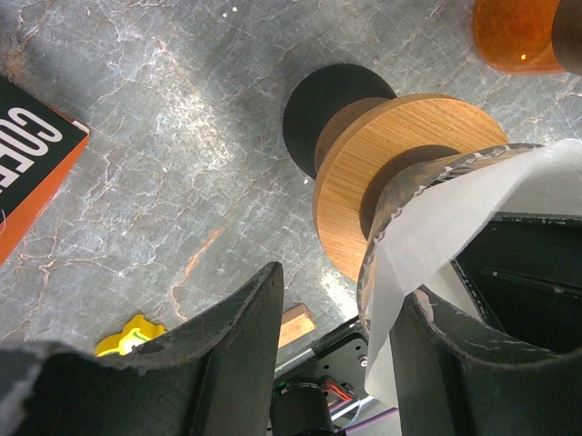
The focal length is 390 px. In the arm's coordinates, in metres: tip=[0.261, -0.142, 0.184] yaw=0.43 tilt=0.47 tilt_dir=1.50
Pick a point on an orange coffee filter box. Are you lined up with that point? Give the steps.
Orange coffee filter box: pixel (15, 144)
Where the gripper would land: (316, 229)
Offset right in the image ≈ -0.143 m
Offset up in the image ≈ 0.028 m
Image right, in the arm's axes = (cos(yaw), sin(yaw)) = (cos(0.43), sin(0.43)) = (0.909, 0.417)
Image up, in the arm's axes = (-sin(yaw), cos(yaw)) = (-0.417, 0.909)
Move = offset right × image right + offset up × image up = -0.143 × (0.909, 0.417) + 0.028 × (-0.417, 0.909) = (-0.142, -0.034) m
New position = tip + move = (0.261, -0.142) + (-0.142, -0.034) = (0.119, -0.176) m
Length of the move = √((-0.142)² + (-0.034)²) = 0.146 m
Lined up (within 0.02 m)? 0.146 ≥ 0.02, so no
